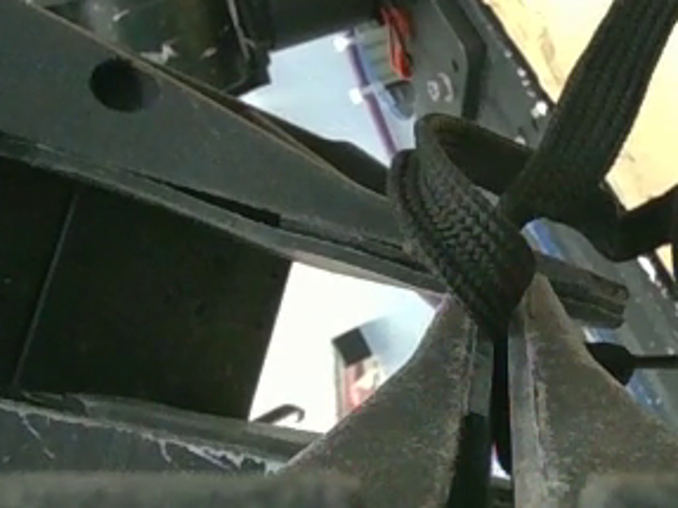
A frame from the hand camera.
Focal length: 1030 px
I want to know how far pixel column 390, row 350 is from the camera. Report lengths in centimeters. Roughly 81.5 cm.
I want to know how far pixel column 535, row 112 is from the camera. Report lengths in centimeters. Roughly 38.4 cm.
I want to know how far pixel column 461, row 391 is from the camera. Report lengths in centimeters. Roughly 9.8 cm.
I want to know how far pixel column 355, row 268 is from the camera. Report lengths in centimeters. Roughly 15.9 cm.
I want to know how far pixel column 105, row 421 is from the camera. Report lengths in centimeters. Roughly 15.5 cm.
